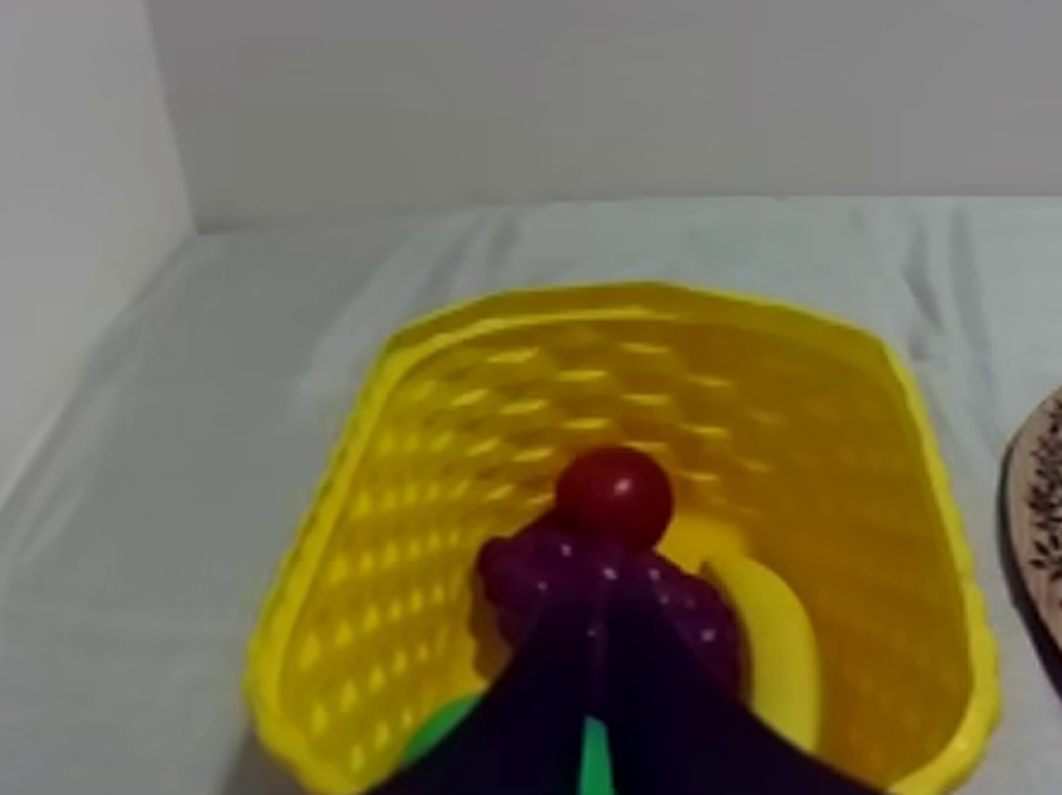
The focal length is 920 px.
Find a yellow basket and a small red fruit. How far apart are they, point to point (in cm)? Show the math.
Yellow basket: at (732, 383), depth: about 36.9 cm
Small red fruit: at (612, 491), depth: about 35.6 cm
Gap in the image plane: about 6.5 cm
Depth gap = 36.9 - 35.6 = 1.3 cm
Distance = sqrt(gap in the image plane^2 + depth gap^2) = sqrt(6.5^2 + 1.3^2) = 6.6 cm
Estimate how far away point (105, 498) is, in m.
0.455
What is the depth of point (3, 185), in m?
0.462
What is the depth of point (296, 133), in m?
0.683
